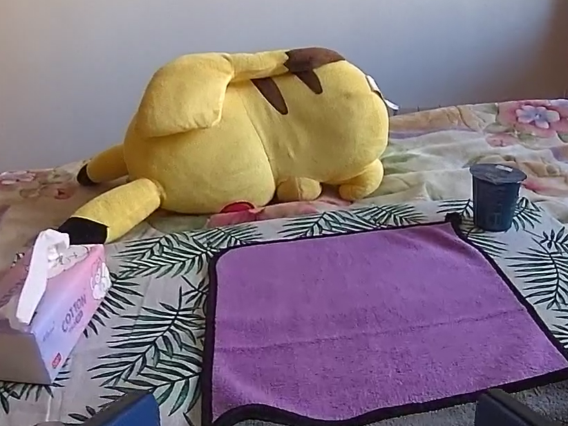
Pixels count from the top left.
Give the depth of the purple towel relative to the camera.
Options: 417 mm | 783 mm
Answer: 417 mm
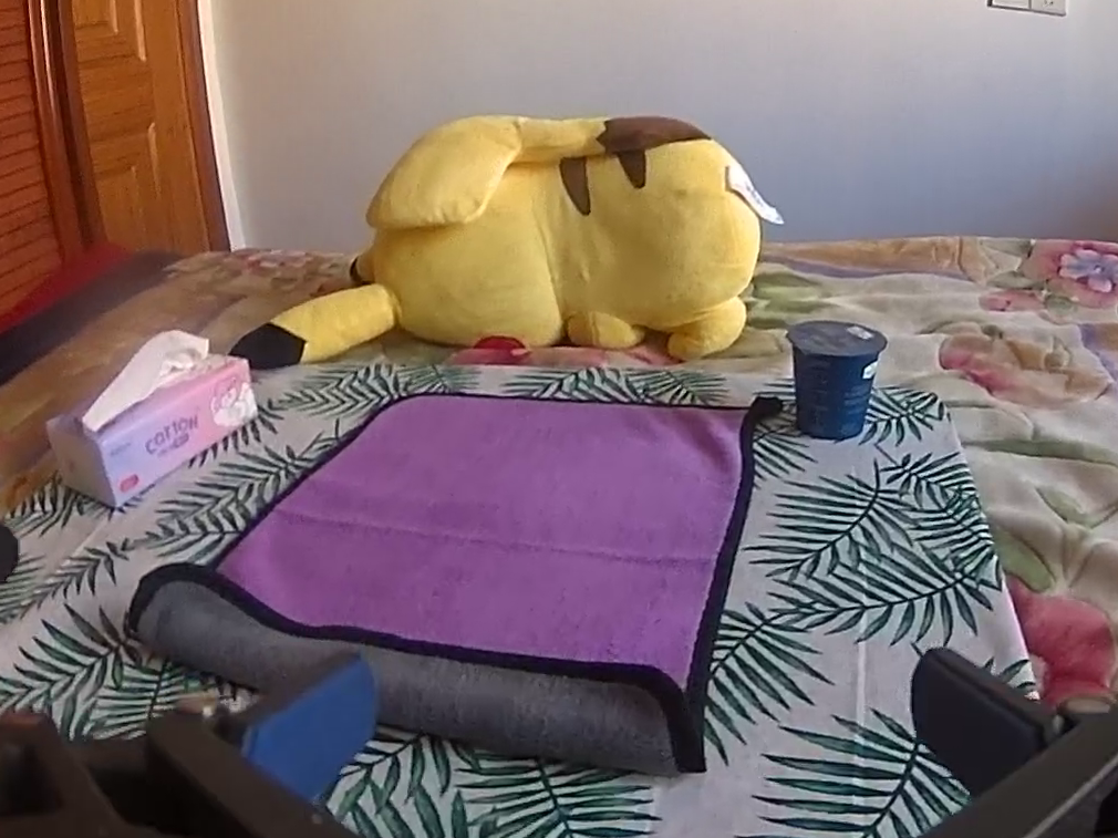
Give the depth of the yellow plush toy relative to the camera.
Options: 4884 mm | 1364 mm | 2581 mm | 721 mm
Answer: 721 mm
